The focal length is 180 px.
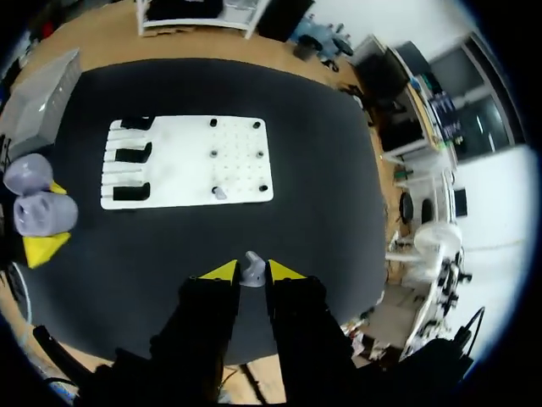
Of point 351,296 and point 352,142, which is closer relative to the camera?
point 351,296

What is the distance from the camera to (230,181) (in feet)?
0.95

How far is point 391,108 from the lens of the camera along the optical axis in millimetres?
1279

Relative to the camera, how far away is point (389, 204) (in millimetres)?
1658

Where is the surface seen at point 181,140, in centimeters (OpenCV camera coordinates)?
(-12.9, -9.5, 26.7)

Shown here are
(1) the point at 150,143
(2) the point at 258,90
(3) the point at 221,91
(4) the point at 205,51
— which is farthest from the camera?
(4) the point at 205,51

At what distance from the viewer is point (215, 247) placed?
0.889 feet

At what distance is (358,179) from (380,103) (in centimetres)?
151.2

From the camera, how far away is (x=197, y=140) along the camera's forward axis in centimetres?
27.7

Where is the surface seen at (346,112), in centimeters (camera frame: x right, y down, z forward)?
(25.8, -25.3, 44.3)

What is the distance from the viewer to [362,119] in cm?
47.0

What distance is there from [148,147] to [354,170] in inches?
17.55

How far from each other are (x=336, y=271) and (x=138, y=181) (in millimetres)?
423

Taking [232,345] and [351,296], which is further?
[351,296]

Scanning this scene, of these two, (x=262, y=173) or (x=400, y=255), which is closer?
(x=262, y=173)

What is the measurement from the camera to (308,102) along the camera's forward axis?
38.8 centimetres

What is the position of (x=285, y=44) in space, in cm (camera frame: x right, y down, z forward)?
(30.6, -177.9, 149.7)

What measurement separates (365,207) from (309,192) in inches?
7.42

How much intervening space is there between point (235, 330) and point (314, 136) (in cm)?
42.8

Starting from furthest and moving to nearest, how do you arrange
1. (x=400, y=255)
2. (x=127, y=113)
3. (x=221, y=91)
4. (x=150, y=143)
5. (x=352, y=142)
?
(x=400, y=255), (x=352, y=142), (x=221, y=91), (x=127, y=113), (x=150, y=143)

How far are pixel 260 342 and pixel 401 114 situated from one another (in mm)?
2442

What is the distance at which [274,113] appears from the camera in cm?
34.6

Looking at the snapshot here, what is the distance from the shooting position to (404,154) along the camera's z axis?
1.86 m
